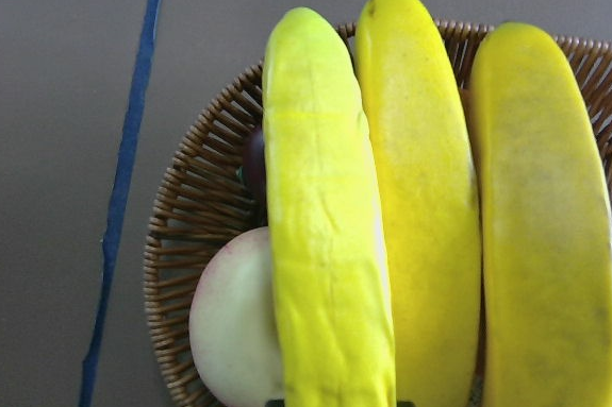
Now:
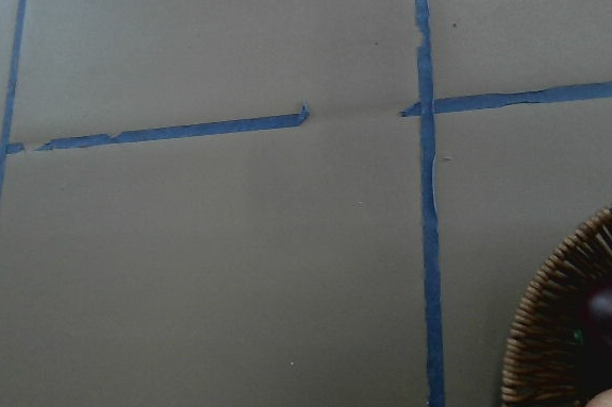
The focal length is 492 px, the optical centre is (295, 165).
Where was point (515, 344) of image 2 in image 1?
[173, 173]
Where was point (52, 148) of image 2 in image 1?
out of view
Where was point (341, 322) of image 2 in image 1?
[27, 148]
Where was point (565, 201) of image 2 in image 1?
hidden
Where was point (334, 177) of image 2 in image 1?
out of view
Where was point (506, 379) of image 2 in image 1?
[155, 209]
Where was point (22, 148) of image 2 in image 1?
out of view
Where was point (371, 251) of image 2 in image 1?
[76, 74]
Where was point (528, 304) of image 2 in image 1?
[195, 133]
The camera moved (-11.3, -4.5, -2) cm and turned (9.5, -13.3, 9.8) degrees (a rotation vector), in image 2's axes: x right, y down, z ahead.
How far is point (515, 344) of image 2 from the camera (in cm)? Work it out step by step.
Same point in image 1: (173, 173)
Lens distortion: small
Corrected for the turn = (173, 173) rotated by (-9.5, 13.3, -9.8) degrees = (298, 265)
Shift in x = 298 - 515 = -217 px
Pixels from centre = 298 - 295 = 3 px
Depth = (focal length · move right - pixels from centre · move ahead) / shift = (492 · (-11.3) - 3 · (-2)) / (-217) = (-5559.6 - (-6)) / (-217) = -5553.6 / (-217) = 25.6 cm
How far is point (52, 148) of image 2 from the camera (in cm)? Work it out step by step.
Same point in image 1: out of view, so can't triangulate
Depth ≈ 45.3 cm
